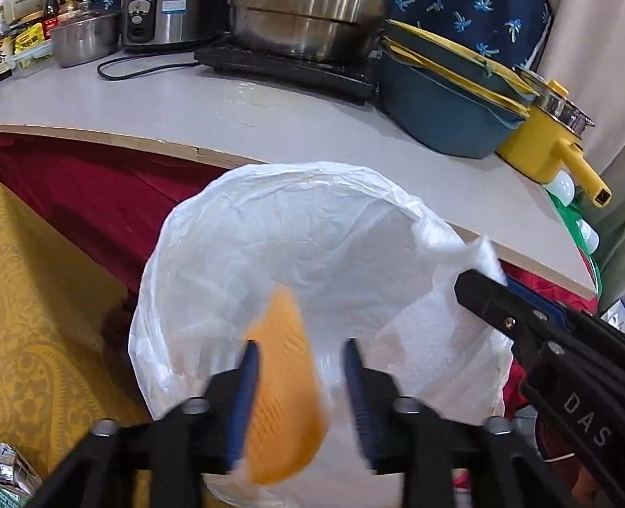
Say how far the point at (49,218) is from the point at (405,29).
(A) 78.5 cm (B) 168.4 cm
A
How far from the camera would you say the point at (80,381) is?
(A) 21.8 cm (B) 14.1 cm
B
How much distance separates the camera from the point at (361,43)?
(A) 39.3 cm (B) 9.6 cm (C) 19.4 cm
A
Find the difference in distance from the camera, the point at (555,167) versus the point at (405,29).
(A) 9.7 cm (B) 65.2 cm (C) 34.5 cm (D) 18.3 cm
A
dist the point at (52,222) to the point at (361,43)?
(A) 74.2 cm (B) 49.5 cm (C) 33.0 cm (D) 22.0 cm
A
Out of the point at (49,218) and the point at (301,169), which one is the farther away?
(A) the point at (301,169) (B) the point at (49,218)
B
How far is the point at (80,381) from the point at (555,167)?
(A) 64.6 cm (B) 43.5 cm
A
What's the camera's distance to the point at (52,222)?
(A) 53.4 cm (B) 77.6 cm (C) 36.7 cm
A
